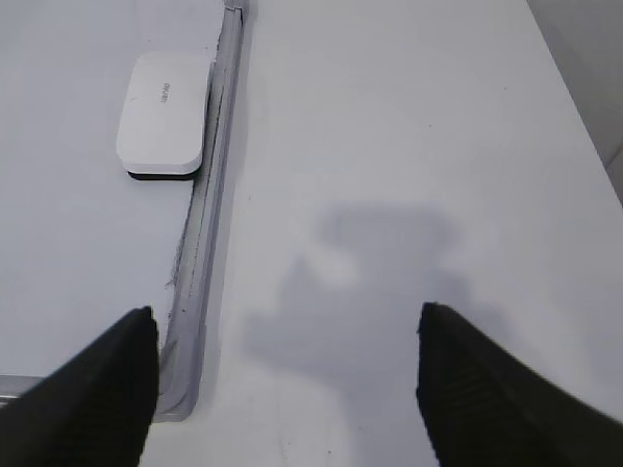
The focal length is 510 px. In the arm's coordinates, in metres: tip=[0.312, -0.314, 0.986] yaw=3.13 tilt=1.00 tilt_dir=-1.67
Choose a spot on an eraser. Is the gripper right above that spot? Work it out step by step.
Eraser: at (165, 113)
Where the gripper would land: (234, 466)
Offset right in the picture: about -0.064 m
Offset up in the picture: about 0.242 m
Picture right, in the arm's axes = (cos(yaw), sin(yaw)) = (cos(3.13), sin(3.13)) = (-1.000, 0.012)
Picture up, in the arm's axes = (-sin(yaw), cos(yaw)) = (-0.012, -1.000)
Move = offset right * picture right + offset up * picture up = -0.064 * (-1.000, 0.012) + 0.242 * (-0.012, -1.000) = (0.061, -0.243) m
New position = tip + move = (0.312, -0.314) + (0.061, -0.243) = (0.373, -0.557) m
Length of the move = sqrt(0.061^2 + (-0.243)^2) = 0.251 m
Lined up (within 0.02 m)? 0.251 >= 0.02, so no
